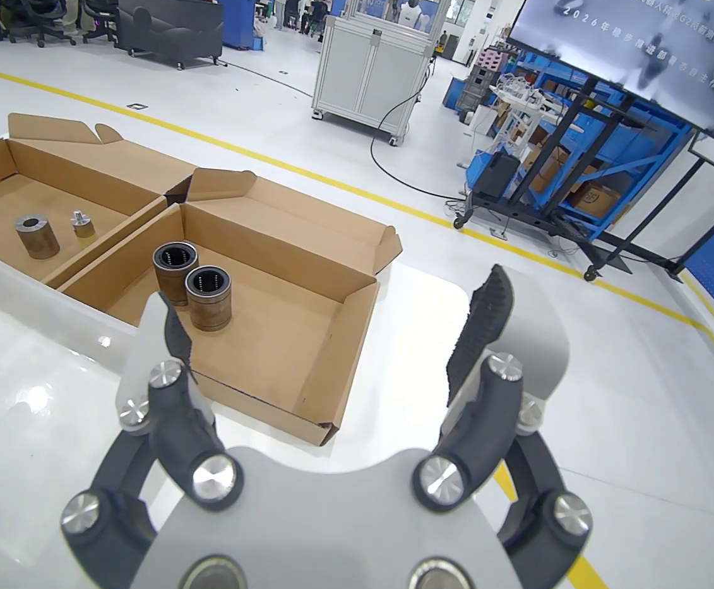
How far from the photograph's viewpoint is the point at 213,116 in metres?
2.194

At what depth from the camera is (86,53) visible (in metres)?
2.499

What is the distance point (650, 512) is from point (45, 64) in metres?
4.721

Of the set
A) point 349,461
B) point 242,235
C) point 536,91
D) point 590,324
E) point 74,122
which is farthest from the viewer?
point 536,91

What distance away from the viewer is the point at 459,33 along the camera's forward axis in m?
5.242

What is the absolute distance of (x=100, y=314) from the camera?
10.71 inches

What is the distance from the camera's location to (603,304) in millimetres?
1891

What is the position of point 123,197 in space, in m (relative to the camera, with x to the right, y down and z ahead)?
(-0.382, -0.156, 0.455)

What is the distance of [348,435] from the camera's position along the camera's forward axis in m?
0.354

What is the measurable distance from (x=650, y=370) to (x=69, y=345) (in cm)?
227.6

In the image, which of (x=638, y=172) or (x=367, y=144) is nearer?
(x=638, y=172)

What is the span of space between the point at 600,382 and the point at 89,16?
5502 millimetres

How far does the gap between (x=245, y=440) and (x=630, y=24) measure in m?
2.200

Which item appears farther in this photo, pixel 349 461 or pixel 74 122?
pixel 74 122

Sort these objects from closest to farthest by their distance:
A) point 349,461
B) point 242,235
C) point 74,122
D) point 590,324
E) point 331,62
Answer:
1. point 349,461
2. point 242,235
3. point 74,122
4. point 590,324
5. point 331,62

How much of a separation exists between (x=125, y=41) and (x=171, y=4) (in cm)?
66.2

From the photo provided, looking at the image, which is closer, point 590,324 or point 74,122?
point 74,122

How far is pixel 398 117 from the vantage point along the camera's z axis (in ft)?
8.780

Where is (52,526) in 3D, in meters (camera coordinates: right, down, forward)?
(-0.260, 0.201, 0.234)

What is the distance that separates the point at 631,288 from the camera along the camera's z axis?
2148 mm

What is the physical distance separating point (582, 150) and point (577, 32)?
759 millimetres

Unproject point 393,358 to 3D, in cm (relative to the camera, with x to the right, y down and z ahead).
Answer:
(5.0, 9.2, 44.7)

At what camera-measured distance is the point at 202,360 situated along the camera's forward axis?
365 mm
